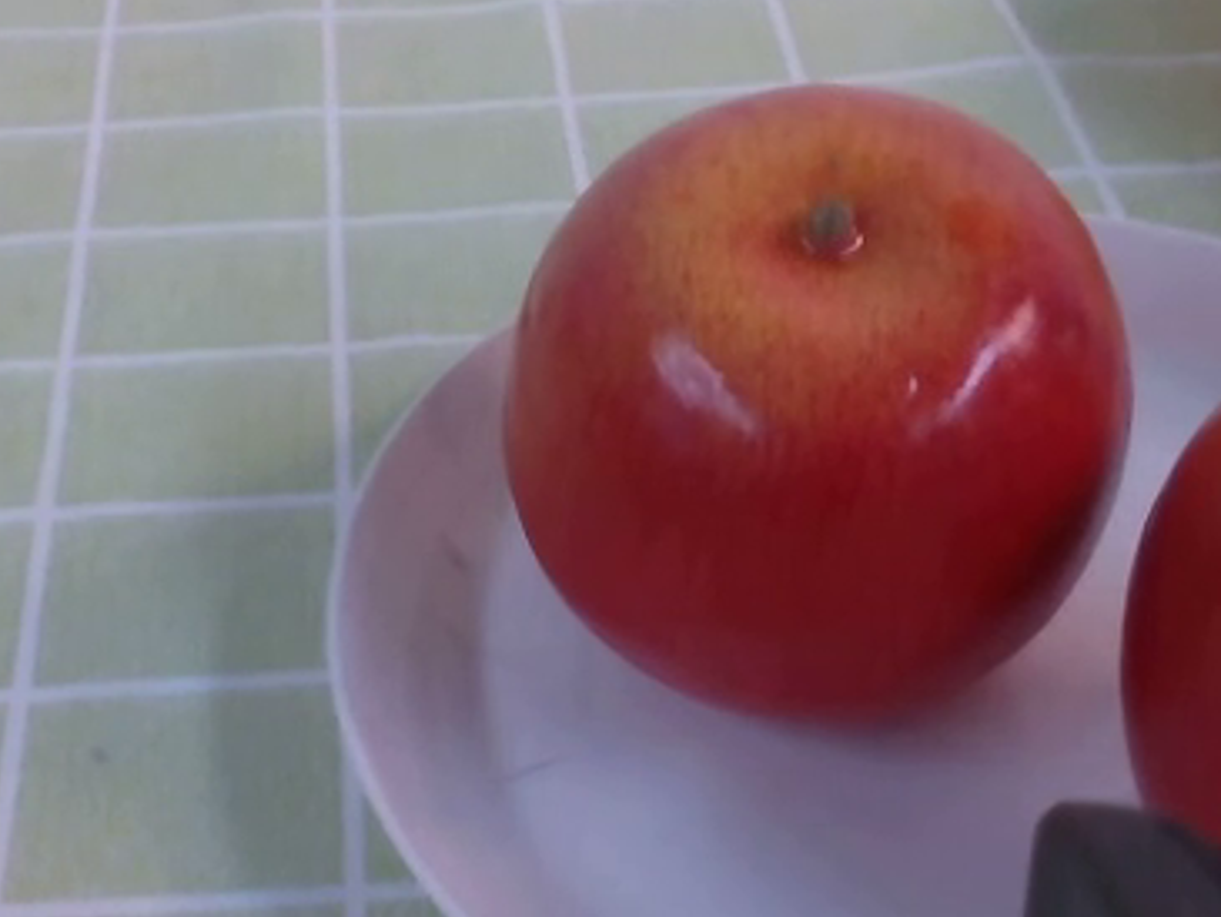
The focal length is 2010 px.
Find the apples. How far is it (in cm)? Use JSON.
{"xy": [817, 393], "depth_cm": 23.2}
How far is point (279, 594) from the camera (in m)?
0.310
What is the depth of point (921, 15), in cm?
43.3
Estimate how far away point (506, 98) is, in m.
0.417
